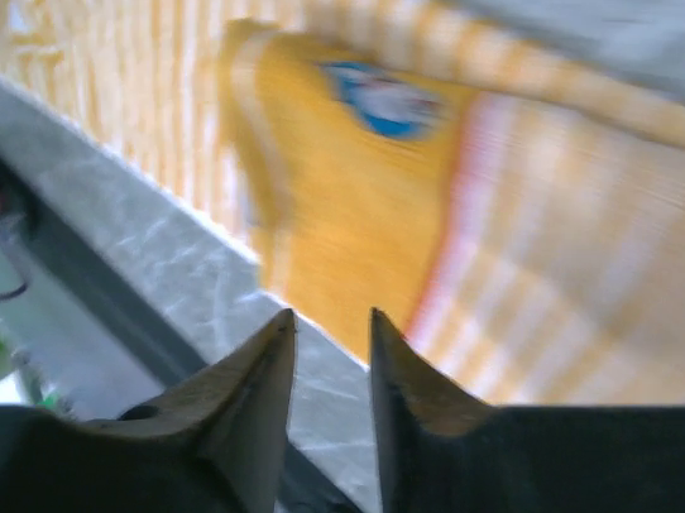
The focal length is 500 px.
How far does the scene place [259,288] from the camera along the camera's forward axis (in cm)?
32.6

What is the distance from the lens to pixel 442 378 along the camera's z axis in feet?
0.304

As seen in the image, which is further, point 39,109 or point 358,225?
point 39,109

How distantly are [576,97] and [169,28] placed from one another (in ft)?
0.676

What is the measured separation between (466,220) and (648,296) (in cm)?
7.1

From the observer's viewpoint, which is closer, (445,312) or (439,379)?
(439,379)

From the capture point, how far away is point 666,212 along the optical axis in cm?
16.0

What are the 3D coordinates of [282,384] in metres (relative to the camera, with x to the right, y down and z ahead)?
(-0.015, 0.032, 0.124)

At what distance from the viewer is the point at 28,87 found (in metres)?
0.377

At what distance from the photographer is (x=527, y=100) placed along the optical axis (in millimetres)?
170

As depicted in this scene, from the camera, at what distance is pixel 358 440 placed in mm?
343

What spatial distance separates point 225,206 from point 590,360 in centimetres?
21.5

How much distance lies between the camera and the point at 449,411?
2.95 inches

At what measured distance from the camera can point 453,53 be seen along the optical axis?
17.8 centimetres

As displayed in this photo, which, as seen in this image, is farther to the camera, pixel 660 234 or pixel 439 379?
pixel 660 234

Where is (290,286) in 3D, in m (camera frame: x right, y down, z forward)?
(-0.030, 0.017, 0.281)

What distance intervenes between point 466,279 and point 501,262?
1.8cm

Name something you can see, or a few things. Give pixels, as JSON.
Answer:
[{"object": "label", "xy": [383, 100]}]
